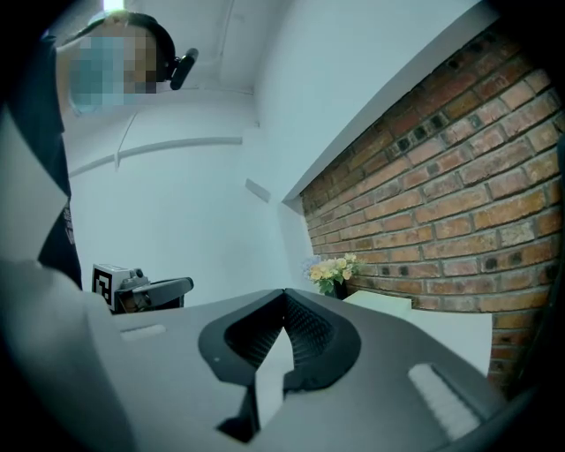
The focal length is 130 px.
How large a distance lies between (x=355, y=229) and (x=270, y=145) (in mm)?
868

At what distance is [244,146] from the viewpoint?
101.2cm

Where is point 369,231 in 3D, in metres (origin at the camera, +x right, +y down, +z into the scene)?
(0.343, 0.030, 0.498)

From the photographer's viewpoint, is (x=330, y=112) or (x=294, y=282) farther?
(x=294, y=282)

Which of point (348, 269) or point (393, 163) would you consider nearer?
point (393, 163)

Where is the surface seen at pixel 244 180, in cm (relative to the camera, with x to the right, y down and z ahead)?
(-33.9, -35.7, 103.3)

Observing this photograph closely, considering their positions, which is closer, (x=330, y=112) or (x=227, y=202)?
(x=330, y=112)

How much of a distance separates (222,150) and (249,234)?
0.78 metres

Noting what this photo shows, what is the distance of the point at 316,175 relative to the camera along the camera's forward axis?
671mm

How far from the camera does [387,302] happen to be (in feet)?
1.17

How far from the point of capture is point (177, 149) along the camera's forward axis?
34.58 inches

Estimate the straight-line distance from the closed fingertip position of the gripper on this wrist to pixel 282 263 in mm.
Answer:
812

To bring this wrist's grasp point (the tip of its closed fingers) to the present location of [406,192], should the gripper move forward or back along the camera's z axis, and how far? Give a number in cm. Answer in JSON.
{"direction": "forward", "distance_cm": 23.3}

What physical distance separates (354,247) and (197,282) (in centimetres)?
95.6

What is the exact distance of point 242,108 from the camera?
114.8cm

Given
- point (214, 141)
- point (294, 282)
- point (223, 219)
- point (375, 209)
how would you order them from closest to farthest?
point (375, 209) < point (294, 282) < point (223, 219) < point (214, 141)

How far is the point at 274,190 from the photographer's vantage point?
0.94 meters

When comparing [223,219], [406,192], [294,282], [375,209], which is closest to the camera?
[406,192]

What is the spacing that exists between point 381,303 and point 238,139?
1.48 m

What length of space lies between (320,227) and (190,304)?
98.7 centimetres

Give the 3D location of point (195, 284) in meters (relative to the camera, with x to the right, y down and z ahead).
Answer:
(-0.593, 0.396, 0.739)

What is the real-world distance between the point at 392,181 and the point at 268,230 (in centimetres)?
82.2

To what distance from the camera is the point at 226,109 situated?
1.08 meters

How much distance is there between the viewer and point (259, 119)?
1109 mm

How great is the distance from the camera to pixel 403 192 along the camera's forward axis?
34.9 centimetres

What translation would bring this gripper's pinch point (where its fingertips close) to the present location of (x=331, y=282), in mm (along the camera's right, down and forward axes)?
(200, 191, 418)

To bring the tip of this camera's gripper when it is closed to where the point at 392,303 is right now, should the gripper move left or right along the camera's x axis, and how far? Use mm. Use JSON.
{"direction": "right", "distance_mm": 366}
